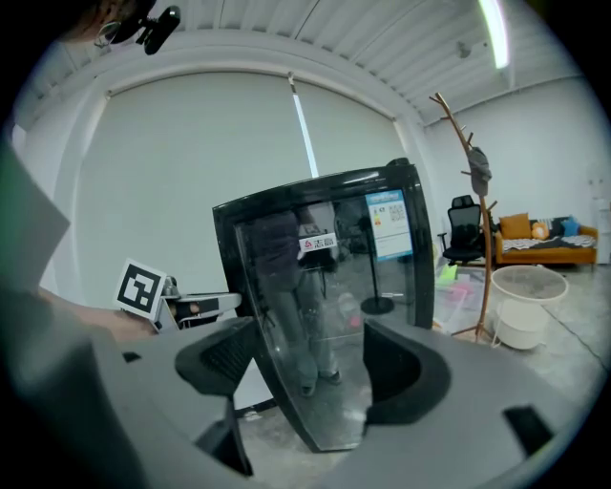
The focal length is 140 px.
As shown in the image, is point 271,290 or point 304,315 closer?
point 304,315

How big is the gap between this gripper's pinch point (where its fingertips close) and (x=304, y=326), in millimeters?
103

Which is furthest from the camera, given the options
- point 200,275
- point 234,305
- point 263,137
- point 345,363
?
point 263,137

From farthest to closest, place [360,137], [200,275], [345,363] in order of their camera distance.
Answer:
[360,137] → [200,275] → [345,363]

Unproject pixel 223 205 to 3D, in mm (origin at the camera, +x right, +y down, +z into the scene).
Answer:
(-149, -73, 232)

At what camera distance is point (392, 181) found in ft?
0.677

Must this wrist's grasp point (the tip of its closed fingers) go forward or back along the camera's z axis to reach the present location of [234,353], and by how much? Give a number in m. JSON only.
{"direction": "back", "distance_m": 0.047}

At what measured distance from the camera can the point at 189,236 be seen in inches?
26.11

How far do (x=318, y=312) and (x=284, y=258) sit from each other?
10.2cm

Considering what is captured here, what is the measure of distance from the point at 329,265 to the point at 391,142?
2281 mm

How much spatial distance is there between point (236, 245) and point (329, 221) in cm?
16.4

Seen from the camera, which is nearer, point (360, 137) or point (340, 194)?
point (340, 194)

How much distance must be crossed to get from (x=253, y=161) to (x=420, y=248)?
3.214 feet

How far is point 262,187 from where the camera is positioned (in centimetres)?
84.5

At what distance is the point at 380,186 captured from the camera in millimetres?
209

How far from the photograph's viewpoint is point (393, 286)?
8.86 inches

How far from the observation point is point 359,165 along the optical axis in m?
1.227

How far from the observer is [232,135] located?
0.747 metres

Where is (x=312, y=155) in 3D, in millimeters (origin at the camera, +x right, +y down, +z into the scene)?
(41, -708, 1004)

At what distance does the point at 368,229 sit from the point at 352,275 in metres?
0.078

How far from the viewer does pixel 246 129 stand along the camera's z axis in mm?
786

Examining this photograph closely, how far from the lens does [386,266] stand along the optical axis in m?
0.223

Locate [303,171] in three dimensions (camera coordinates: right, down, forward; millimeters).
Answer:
(-30, -544, 968)

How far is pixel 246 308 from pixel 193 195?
0.792 m

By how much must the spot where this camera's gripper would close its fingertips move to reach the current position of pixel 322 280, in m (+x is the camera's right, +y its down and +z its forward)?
(0.032, 0.002, 0.127)

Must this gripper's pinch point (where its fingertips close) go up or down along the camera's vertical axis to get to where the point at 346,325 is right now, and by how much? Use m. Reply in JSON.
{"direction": "down", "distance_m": 0.050}
